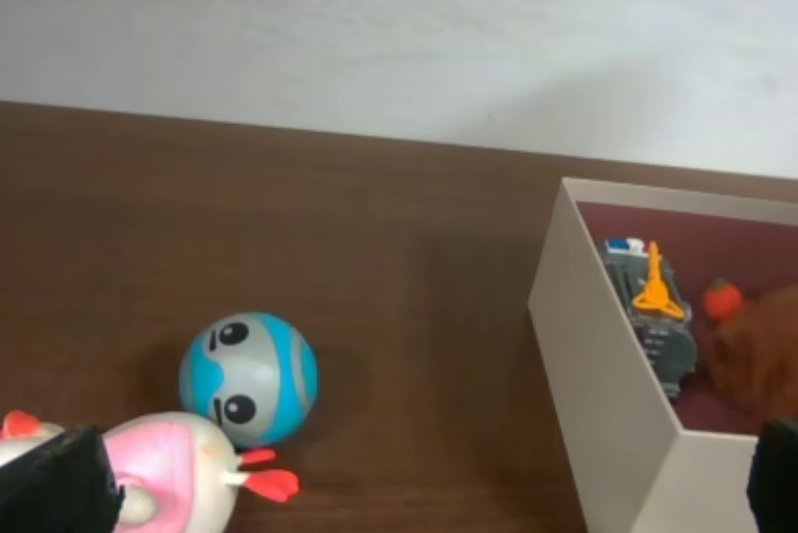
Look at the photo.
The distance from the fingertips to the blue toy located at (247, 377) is 19.4 cm.
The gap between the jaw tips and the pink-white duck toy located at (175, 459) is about 17.3 cm.
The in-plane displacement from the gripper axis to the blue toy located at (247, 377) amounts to 7.8 cm left and 10.4 cm down.
